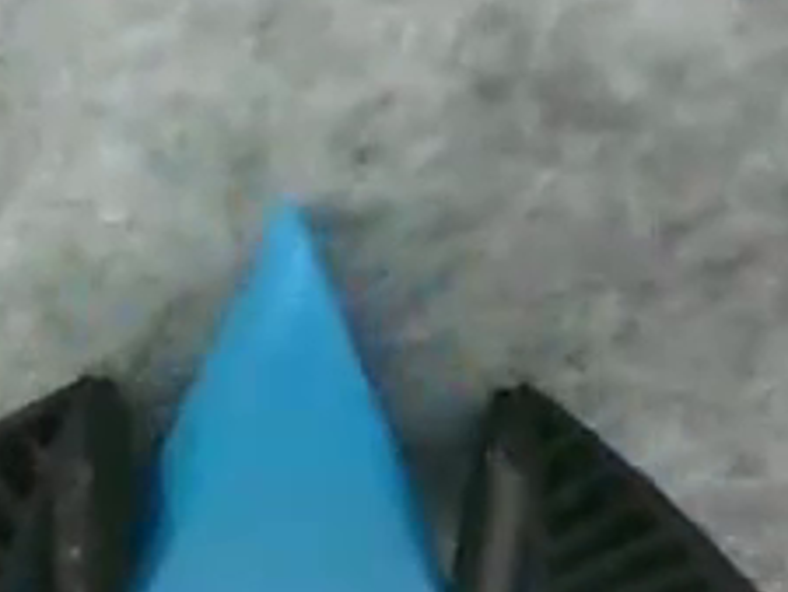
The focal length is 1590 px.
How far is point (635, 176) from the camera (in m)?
0.120
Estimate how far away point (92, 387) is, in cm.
12.0
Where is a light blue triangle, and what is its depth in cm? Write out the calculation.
Position in the image: (295, 534)
Endpoints: (134, 582), (407, 475)
Size in the image = √((407 − 134)² + (582 − 475)²) = 293 px
Physical size ≈ 2.2 cm
Depth = focal length × physical size / size in the image = 1590 × 2.2 / 293 = 11.9 cm
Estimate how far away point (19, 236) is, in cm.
11.8
